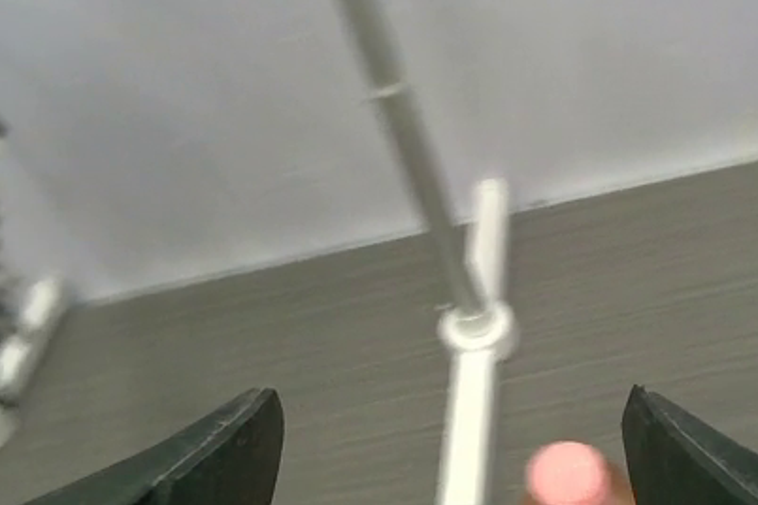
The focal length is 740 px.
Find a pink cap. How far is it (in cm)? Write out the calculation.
Position in the image: (570, 470)
Endpoints: (533, 496), (609, 484)
Apparent size = sqrt((609 - 533)**2 + (496 - 484)**2) = 77 px
Actual size ~ 3.1 cm
Depth = focal length * actual size / apparent size = 740 * 3.1 / 77 = 29.8 cm
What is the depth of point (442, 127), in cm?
68.5
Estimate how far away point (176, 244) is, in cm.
78.1
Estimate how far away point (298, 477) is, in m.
0.58
